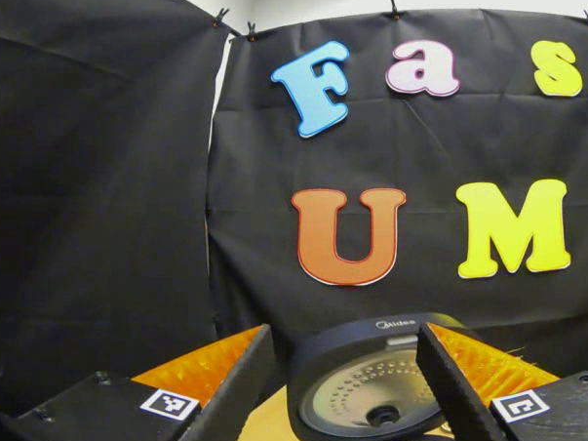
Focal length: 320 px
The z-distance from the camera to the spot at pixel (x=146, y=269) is 77 centimetres.
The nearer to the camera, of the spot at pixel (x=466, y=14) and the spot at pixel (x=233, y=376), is the spot at pixel (x=233, y=376).
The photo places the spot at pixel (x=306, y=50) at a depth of 95 centimetres.
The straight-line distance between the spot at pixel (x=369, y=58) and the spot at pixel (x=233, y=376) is 105 centimetres.
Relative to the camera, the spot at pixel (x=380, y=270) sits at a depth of 82 centimetres.
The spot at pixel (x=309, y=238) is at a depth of 89 centimetres.
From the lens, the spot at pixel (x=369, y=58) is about 87 centimetres away.
